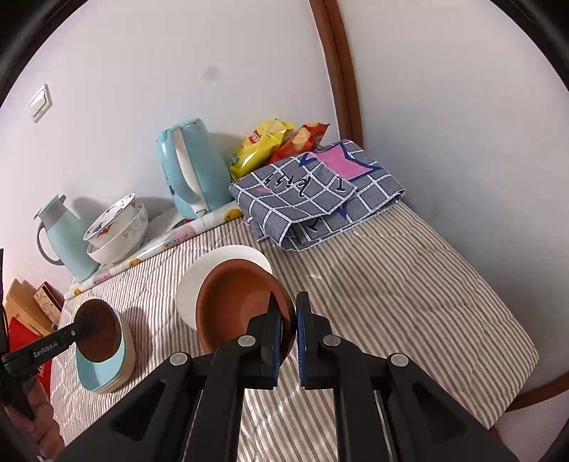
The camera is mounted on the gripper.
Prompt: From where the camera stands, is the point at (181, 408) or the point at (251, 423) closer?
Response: point at (181, 408)

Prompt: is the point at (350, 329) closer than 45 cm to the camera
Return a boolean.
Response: True

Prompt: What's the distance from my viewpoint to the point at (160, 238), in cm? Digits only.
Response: 40.0

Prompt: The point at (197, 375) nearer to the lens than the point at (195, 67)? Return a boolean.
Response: True

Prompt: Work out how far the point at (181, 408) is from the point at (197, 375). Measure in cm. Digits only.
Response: 1.6

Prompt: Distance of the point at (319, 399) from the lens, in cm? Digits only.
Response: 17.8

